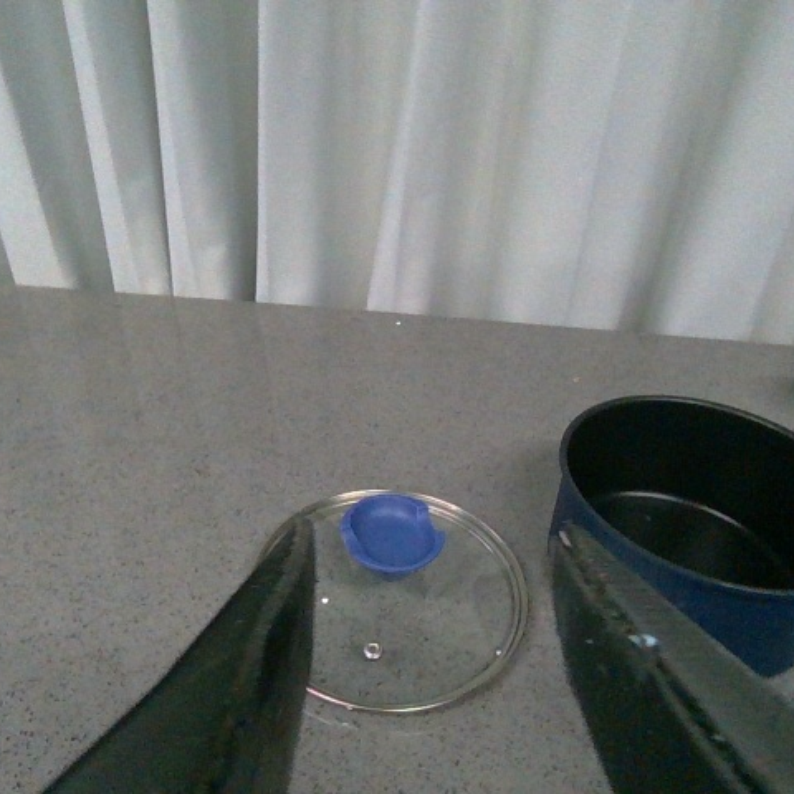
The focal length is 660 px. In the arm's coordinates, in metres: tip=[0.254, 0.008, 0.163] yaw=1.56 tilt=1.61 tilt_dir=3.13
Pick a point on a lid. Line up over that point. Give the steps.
Lid: at (404, 604)
Spot straight below the gripper: below the picture
Error right in the picture ≈ 0.021 m
Error up in the picture ≈ 0.214 m
Picture right, in the arm's axes = (cos(yaw), sin(yaw)) = (cos(1.56), sin(1.56)) = (0.011, 1.000)
Picture up, in the arm's axes = (-sin(yaw), cos(yaw)) = (-1.000, 0.011)
Move = error right × picture right + error up × picture up = 0.021 × (0.011, 1.000) + 0.214 × (-1.000, 0.011) = (-0.214, 0.023) m
New position = tip + move = (0.254, 0.008) + (-0.214, 0.023) = (0.040, 0.031) m
Length of the move = √((-0.214)² + 0.023²) = 0.215 m
Lined up already (within 0.02 m)? 0.215 ≥ 0.02, so no
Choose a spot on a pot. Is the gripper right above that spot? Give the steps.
Pot: at (717, 526)
Spot straight below the gripper: below the picture
Error right in the picture ≈ 0.240 m
Error up in the picture ≈ 0.282 m
Picture right, in the arm's axes = (cos(yaw), sin(yaw)) = (cos(1.56), sin(1.56)) = (0.011, 1.000)
Picture up, in the arm's axes = (-sin(yaw), cos(yaw)) = (-1.000, 0.011)
Move = error right × picture right + error up × picture up = 0.240 × (0.011, 1.000) + 0.282 × (-1.000, 0.011) = (-0.279, 0.243) m
New position = tip + move = (0.254, 0.008) + (-0.279, 0.243) = (-0.025, 0.251) m
Length of the move = √((-0.279)² + 0.243²) = 0.370 m
Lined up (within 0.02 m)? 0.370 ≥ 0.02, so no
